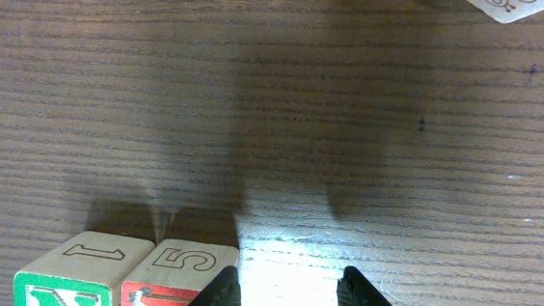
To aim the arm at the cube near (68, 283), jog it 63 mm left and 3 mm up.
